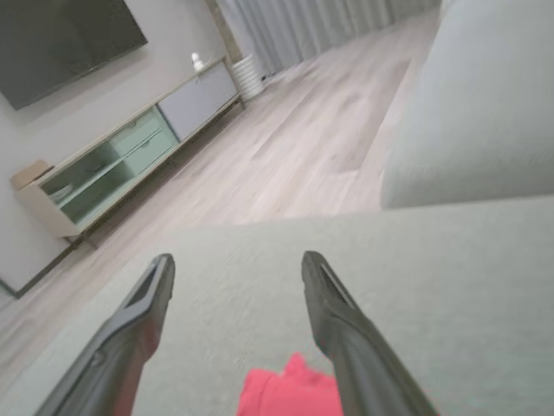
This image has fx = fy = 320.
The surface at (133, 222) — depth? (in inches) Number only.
74.9
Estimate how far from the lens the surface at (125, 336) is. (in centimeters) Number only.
6.9
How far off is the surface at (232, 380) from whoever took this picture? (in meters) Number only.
0.239
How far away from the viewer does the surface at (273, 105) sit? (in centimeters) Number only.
265.4
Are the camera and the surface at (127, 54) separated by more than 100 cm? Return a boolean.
true
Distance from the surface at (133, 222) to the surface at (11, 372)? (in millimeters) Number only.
1014
